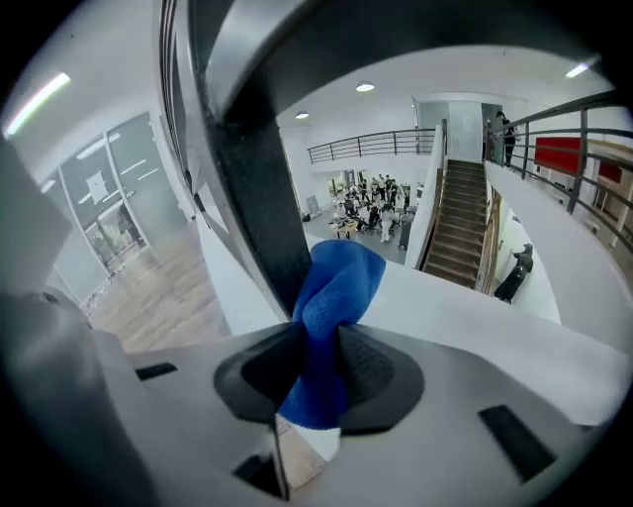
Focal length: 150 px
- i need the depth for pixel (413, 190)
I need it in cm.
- around 483.2 centimeters
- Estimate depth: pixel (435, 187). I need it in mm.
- around 2751 millimeters
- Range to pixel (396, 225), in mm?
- around 5376 millimeters
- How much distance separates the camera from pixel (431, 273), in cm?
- around 286.7 centimeters
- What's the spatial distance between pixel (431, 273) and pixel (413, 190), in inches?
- around 138.4 inches
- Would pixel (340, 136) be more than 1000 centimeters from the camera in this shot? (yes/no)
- no
